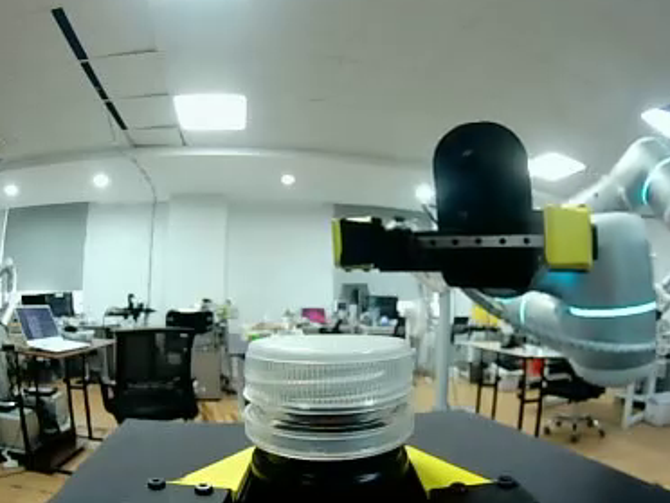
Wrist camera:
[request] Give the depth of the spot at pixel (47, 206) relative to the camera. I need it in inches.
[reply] 125.0 inches
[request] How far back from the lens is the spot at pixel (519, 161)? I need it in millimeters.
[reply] 235 millimeters
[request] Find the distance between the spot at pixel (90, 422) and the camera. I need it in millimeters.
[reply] 1882 millimeters
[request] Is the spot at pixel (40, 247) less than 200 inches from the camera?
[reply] Yes
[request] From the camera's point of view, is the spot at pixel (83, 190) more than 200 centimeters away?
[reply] Yes
